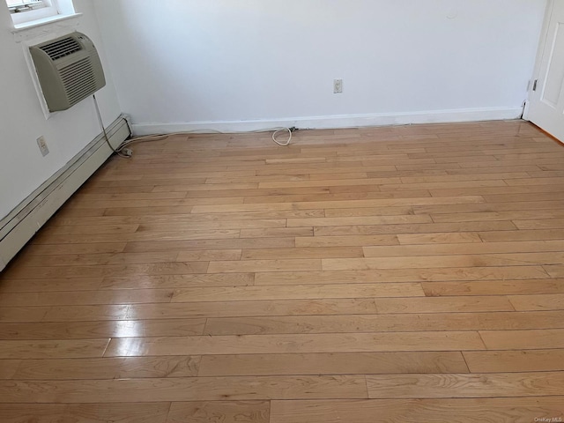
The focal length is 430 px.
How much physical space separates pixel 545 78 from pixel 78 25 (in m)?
3.46

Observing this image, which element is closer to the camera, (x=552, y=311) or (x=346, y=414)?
(x=346, y=414)

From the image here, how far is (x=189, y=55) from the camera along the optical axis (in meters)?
3.44

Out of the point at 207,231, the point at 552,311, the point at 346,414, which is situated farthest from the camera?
the point at 207,231

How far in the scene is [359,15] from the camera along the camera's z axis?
10.7ft

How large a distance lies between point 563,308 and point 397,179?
4.23ft

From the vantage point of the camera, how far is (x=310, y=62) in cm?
344

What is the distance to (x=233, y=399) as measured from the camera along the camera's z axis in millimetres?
1418

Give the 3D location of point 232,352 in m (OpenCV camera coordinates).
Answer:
(-0.18, 0.52, 1.59)

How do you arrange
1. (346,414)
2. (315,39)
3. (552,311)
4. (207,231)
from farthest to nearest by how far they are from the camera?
(315,39) > (207,231) > (552,311) > (346,414)

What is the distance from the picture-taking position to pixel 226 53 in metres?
3.43

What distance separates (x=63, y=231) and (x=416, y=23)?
289 centimetres

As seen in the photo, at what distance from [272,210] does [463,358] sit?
52.1 inches

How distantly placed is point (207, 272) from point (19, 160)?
4.11 ft

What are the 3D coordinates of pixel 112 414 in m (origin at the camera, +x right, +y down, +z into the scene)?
(-0.55, 0.66, 1.39)

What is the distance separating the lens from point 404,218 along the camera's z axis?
91.8 inches

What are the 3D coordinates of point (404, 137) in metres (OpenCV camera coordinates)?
(0.98, -0.58, 3.40)

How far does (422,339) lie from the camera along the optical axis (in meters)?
1.59

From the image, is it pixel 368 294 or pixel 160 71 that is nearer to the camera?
pixel 368 294

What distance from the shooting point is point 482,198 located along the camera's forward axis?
2.48m

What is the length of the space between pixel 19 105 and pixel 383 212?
82.6 inches

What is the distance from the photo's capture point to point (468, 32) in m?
3.30

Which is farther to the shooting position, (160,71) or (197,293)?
(160,71)
